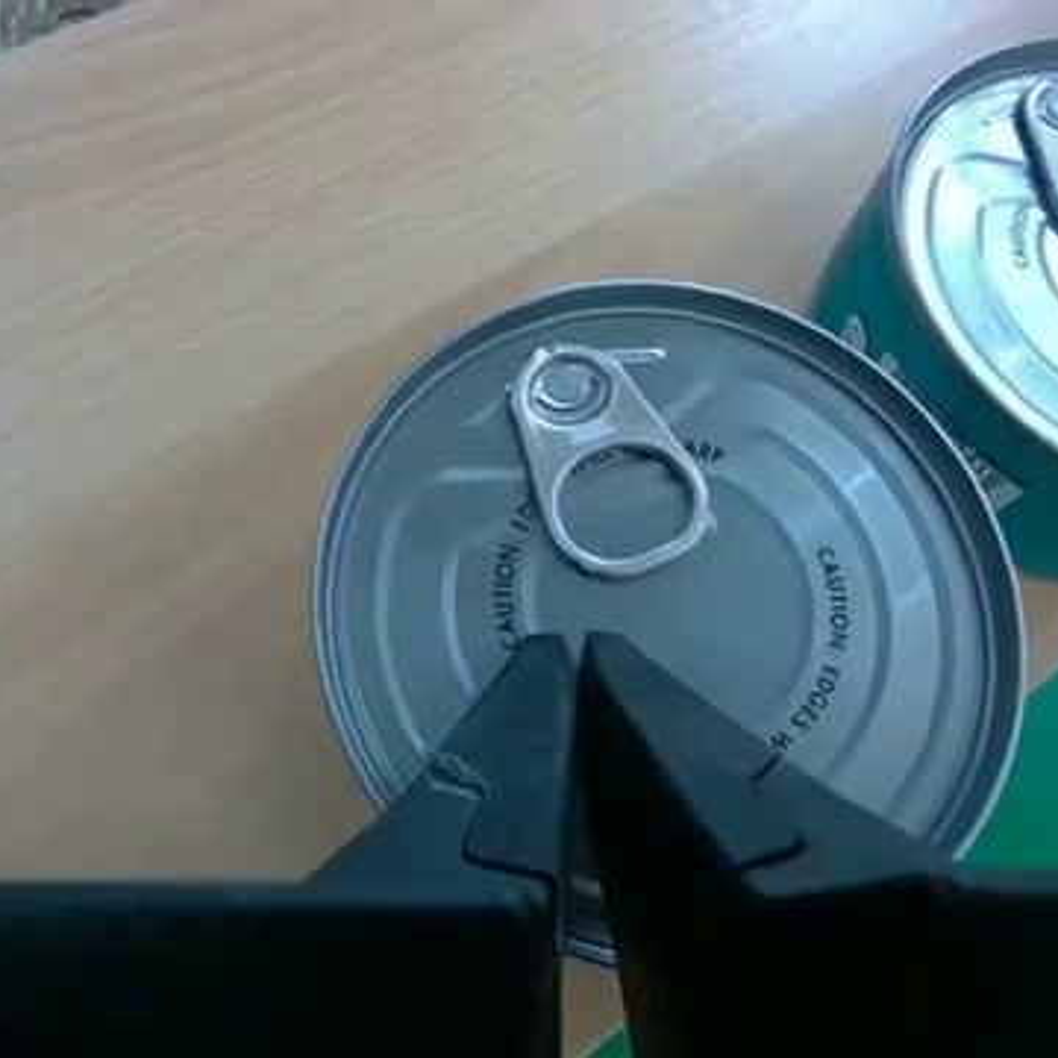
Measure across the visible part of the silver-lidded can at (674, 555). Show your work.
Real size ≈ 8.4 cm
Edges: (321, 526), (1015, 584)
Apparent size = √((1015 - 321)² + (584 - 526)²) = 696 px
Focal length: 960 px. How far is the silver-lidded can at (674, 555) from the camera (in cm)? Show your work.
Depth = focal length · real size / apparent size = 960 · 8.4 / 696 = 11.6 cm
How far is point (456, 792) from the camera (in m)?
0.070
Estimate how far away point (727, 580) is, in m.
0.116
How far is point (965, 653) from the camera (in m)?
0.114
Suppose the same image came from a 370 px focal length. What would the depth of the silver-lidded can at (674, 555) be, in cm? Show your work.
Depth = focal length · real size / apparent size = 370 · 8.4 / 696 = 4.5 cm
